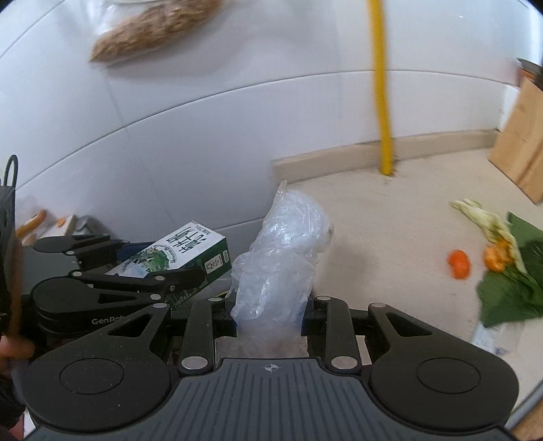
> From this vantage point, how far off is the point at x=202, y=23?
0.227 m
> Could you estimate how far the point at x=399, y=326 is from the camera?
0.074 m
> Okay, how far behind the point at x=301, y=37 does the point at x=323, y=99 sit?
0.070 m
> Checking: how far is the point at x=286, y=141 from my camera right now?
0.373 m
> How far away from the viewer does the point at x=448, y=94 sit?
0.339 m
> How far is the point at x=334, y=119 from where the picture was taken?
0.357 m
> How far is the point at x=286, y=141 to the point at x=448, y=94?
0.332 m
